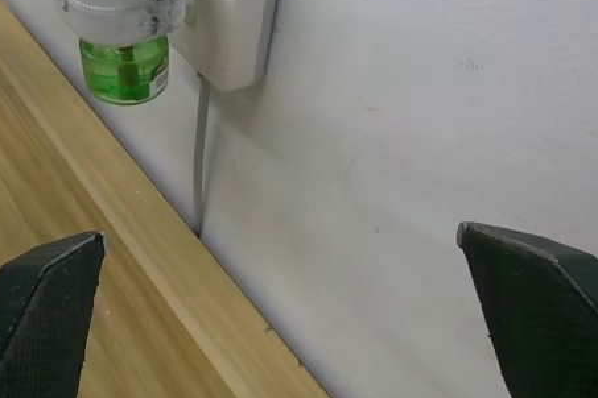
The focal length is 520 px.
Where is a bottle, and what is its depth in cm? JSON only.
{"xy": [128, 75], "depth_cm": 24.6}
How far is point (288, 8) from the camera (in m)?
0.25
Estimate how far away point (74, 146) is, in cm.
45.4
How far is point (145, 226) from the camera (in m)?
0.41
